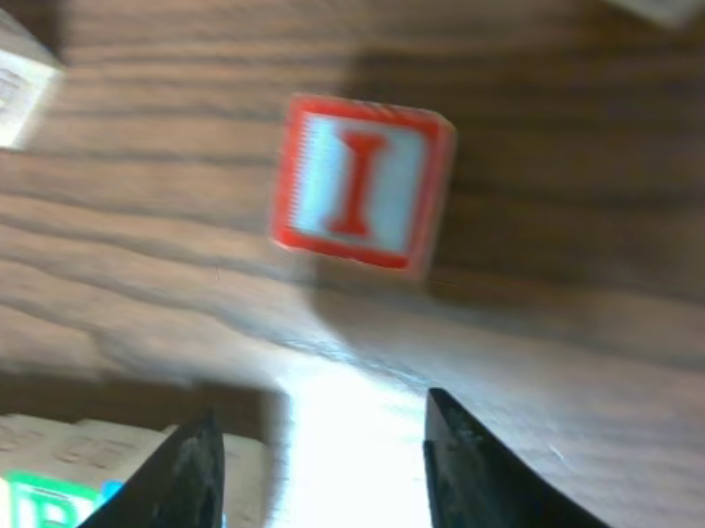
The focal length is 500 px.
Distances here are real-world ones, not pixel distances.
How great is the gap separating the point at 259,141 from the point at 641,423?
0.113m

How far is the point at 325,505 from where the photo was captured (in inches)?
5.38

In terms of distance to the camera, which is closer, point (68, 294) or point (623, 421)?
point (623, 421)

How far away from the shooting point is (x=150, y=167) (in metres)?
0.133

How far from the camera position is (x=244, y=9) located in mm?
123

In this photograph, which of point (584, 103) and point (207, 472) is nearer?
point (207, 472)

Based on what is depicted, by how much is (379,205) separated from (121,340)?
0.094 meters

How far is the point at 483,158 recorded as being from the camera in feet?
0.386

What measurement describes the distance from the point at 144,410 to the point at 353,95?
0.353ft

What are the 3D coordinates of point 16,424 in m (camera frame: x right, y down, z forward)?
(-0.105, 0.050, 0.146)

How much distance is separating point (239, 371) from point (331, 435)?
0.030 m

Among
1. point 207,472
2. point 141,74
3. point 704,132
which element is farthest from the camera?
point 141,74

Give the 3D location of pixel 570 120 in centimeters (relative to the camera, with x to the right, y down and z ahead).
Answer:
(4.8, -3.2, 11.3)

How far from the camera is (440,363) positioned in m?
0.126

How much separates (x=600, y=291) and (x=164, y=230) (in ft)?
0.363

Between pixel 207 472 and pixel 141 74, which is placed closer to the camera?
pixel 207 472

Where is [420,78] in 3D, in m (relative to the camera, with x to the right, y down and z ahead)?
(0.016, -0.044, 0.118)

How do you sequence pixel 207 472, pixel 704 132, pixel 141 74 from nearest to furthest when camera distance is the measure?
1. pixel 207 472
2. pixel 704 132
3. pixel 141 74

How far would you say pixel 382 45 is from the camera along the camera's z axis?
118mm

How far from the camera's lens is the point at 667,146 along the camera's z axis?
4.36 inches

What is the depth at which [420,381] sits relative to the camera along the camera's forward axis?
127mm

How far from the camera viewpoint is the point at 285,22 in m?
0.122

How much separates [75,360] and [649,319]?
0.155m
